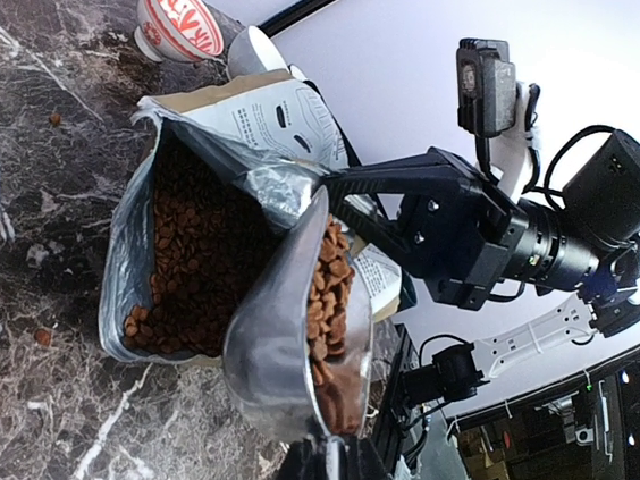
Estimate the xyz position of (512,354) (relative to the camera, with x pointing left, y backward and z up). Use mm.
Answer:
(-283, -508, -167)

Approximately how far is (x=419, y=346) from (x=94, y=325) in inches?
29.70

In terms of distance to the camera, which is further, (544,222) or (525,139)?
(544,222)

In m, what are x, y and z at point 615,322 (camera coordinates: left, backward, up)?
(-0.399, -0.412, -0.109)

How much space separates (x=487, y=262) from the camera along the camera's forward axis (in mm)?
192

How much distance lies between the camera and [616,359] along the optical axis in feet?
2.222

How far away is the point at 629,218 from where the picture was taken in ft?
0.600

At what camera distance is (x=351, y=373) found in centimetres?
13.0

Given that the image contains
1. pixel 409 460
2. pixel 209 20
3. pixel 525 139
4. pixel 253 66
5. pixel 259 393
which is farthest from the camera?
pixel 409 460

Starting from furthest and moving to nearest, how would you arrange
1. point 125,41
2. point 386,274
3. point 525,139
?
1. point 125,41
2. point 386,274
3. point 525,139

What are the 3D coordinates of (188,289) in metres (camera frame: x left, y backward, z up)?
(0.074, -0.209, -0.028)

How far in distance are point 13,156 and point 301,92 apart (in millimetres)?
231

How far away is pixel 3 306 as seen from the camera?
5.84 inches

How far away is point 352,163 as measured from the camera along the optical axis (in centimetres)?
46.6

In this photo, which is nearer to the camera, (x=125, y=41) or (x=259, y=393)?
(x=259, y=393)

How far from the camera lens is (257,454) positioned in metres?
0.269

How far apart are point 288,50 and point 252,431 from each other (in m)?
0.786

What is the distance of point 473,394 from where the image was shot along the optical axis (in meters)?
0.545

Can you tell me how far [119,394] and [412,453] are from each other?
51.3 centimetres

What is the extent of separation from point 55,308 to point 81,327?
0.063 ft

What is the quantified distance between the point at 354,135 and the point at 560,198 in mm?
602

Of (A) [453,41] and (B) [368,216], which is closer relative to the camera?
(B) [368,216]

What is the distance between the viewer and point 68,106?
0.234 meters
